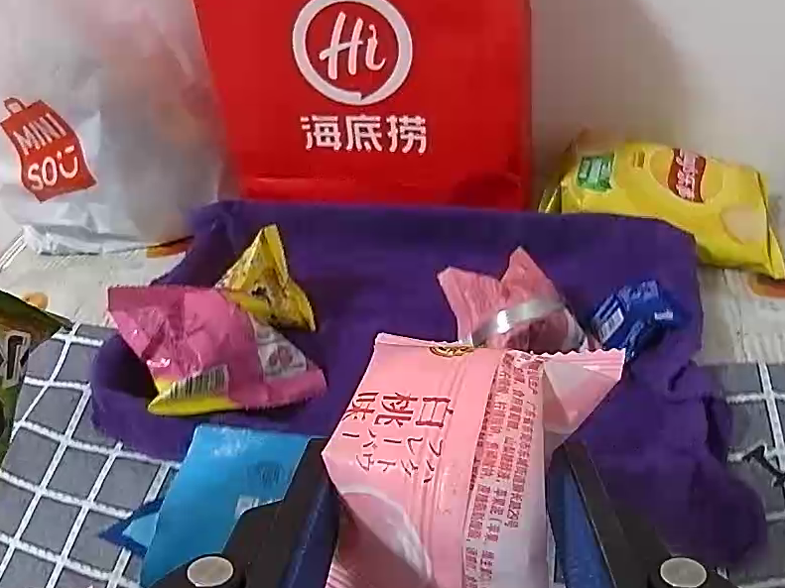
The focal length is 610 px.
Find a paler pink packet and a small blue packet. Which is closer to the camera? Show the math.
Paler pink packet: pixel (437, 447), depth ≈ 10.0 cm
Small blue packet: pixel (635, 312), depth ≈ 34.3 cm
Depths: 10.0 < 34.3
Closer to the camera: paler pink packet
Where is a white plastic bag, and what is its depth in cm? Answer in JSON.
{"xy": [78, 93], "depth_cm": 37.1}
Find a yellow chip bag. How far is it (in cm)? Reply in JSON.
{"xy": [713, 201], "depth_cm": 42.6}
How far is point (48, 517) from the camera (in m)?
0.28
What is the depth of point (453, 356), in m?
0.12
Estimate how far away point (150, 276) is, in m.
0.45
